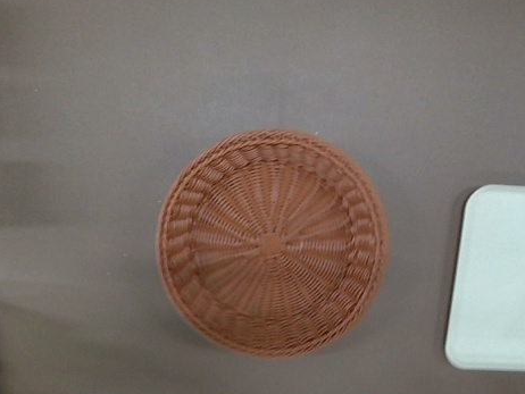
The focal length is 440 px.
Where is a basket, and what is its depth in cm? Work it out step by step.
Pixel: (272, 232)
Edges: (157, 243), (386, 243)
Apparent span = 386 − 157 = 229 px
True span ≈ 28.6 cm
Distance = focal length × true span ÷ apparent span = 440 × 28.6 ÷ 229 = 55.0 cm
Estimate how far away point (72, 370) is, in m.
0.641
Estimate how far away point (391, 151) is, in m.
0.586
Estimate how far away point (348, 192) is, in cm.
56.1
